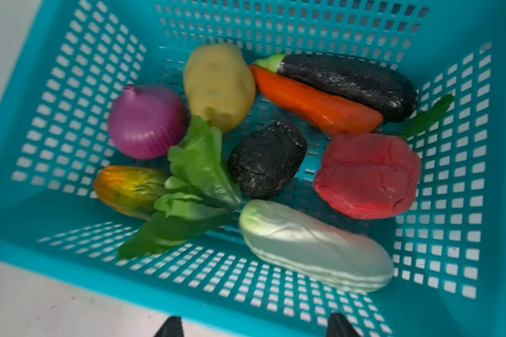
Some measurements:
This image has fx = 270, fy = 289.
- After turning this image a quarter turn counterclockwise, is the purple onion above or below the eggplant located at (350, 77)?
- Below
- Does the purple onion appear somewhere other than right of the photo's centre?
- Yes
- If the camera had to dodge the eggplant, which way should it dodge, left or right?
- Left
